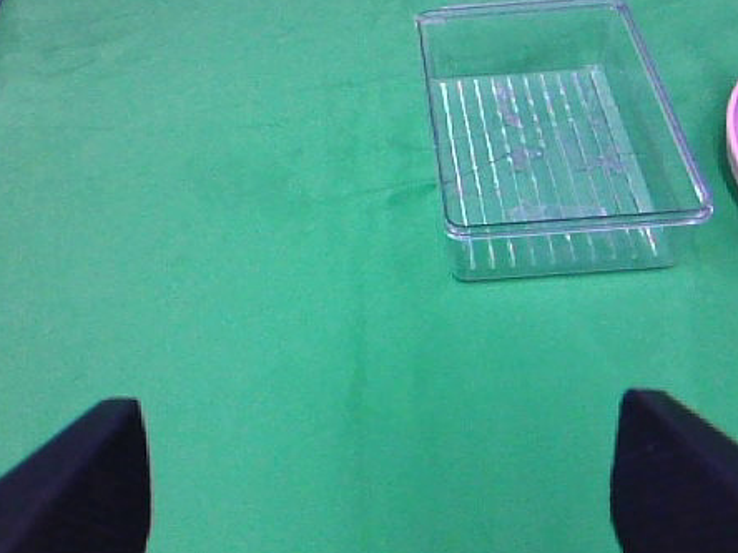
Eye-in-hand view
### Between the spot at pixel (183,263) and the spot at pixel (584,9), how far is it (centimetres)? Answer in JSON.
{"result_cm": 29.7}

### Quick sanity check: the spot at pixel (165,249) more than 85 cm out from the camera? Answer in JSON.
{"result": false}

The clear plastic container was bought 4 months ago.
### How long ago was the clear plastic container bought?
4 months ago

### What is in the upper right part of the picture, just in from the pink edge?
A clear plastic container

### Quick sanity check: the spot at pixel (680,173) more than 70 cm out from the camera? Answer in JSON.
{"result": false}

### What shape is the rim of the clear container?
The rim is roughly rectangular with rounded corners.

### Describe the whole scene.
A green surface fills most of the view, with an empty see-through bin with a ridged bottom towards the upper right. A curved pink edge of something pokes in at the right side, and two dark, blurry gripper fingers show at the bottom corners.

